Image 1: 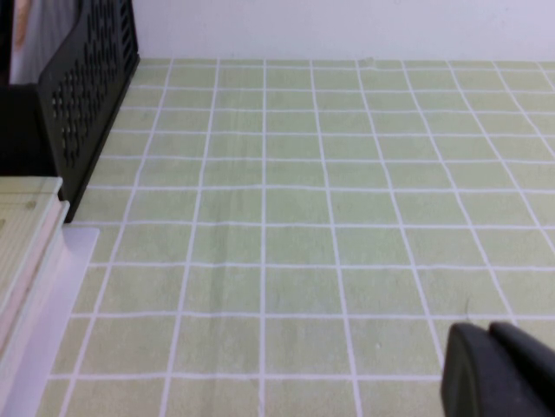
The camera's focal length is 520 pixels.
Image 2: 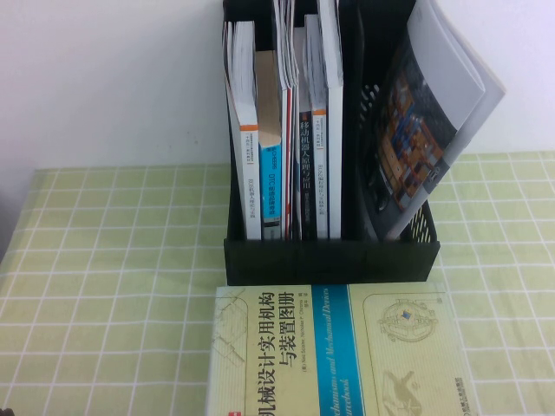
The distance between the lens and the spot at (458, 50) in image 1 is 56.5 centimeters.
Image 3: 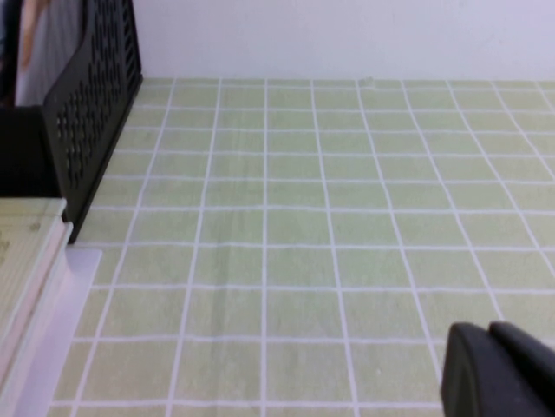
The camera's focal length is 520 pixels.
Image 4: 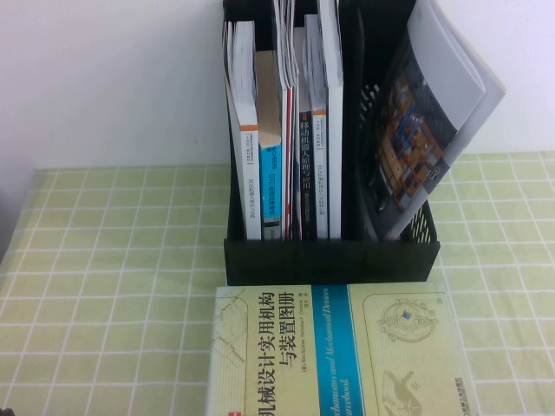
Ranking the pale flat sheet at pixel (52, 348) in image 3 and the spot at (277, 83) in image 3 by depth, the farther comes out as the spot at (277, 83) in image 3.
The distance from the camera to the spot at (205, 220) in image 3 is 39.0 centimeters.
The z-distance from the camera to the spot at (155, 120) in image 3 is 50.2 centimeters.
